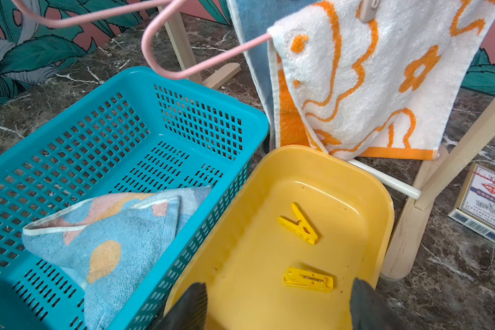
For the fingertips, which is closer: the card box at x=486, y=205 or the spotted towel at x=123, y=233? The spotted towel
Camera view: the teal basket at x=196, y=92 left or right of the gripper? Left
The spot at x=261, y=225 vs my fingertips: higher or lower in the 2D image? Higher
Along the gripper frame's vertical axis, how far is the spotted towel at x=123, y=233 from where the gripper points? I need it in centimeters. 10.2 centimetres down
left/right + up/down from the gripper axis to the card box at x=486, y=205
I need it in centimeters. 26.7 centimetres to the right and 9.7 centimetres down
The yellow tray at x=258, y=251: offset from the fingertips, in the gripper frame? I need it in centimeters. 2.2 centimetres to the left, 14.3 centimetres down and 15.5 centimetres forward
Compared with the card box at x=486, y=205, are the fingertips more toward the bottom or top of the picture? Bottom
